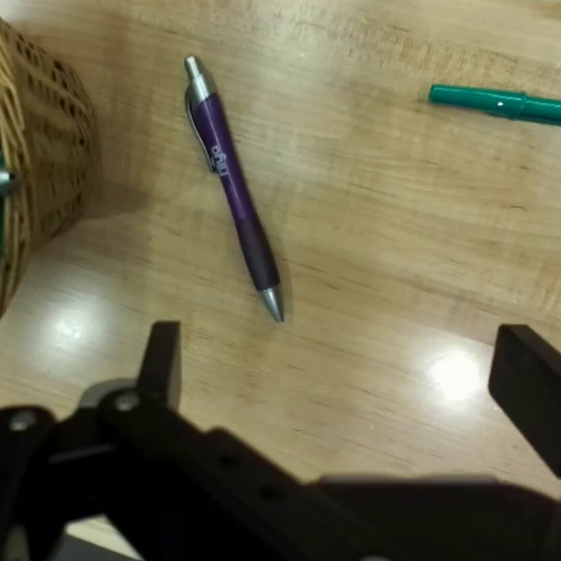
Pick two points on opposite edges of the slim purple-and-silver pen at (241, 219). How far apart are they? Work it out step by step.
Physical size ≈ 13.6 cm
Endpoints: (186, 57), (276, 320)
Size in pixels = √((276 - 186)² + (320 - 57)²) = 278 px
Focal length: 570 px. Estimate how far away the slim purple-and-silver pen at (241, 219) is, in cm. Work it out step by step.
Depth = focal length × physical size / size in pixels = 570 × 13.6 / 278 = 27.9 cm
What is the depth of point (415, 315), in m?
0.291
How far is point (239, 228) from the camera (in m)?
0.286
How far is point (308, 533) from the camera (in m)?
0.073
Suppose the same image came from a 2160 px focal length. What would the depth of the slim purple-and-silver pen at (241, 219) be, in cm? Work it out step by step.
Depth = focal length × physical size / size in pixels = 2160 × 13.6 / 278 = 105.7 cm
